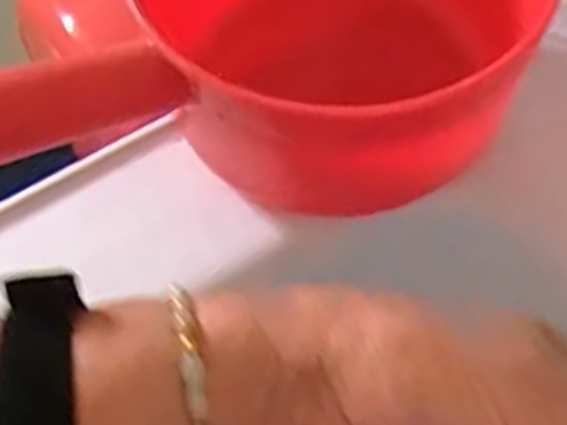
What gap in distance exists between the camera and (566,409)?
0.26 meters

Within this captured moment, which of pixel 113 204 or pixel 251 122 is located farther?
pixel 113 204

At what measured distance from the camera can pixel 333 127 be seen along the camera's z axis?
38.1cm

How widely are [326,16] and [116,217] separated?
16.7 centimetres

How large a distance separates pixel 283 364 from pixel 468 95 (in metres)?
0.17

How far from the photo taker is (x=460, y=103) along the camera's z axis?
39.4cm

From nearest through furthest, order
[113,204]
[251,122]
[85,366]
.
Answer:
[85,366] → [251,122] → [113,204]

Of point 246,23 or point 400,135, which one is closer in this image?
point 400,135

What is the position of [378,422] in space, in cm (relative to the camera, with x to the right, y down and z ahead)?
(2.6, 5.8, 27.1)

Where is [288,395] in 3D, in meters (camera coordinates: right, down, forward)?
(0.001, 0.051, 0.271)

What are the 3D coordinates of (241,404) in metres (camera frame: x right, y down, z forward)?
(-0.012, 0.053, 0.271)

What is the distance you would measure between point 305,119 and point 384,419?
144mm

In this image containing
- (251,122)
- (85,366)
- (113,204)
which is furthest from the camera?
(113,204)

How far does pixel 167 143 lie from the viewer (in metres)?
0.49

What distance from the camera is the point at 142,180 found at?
49.4 centimetres

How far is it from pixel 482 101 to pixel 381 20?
16.5 cm

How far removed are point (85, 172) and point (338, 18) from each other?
17.2 centimetres

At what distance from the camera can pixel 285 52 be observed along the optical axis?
55.7 cm

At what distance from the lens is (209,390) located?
0.27 metres

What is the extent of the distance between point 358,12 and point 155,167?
15.2cm

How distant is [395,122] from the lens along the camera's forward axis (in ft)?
1.27

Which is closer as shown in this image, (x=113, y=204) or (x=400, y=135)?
(x=400, y=135)

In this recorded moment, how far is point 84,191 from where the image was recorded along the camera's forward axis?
19.08 inches
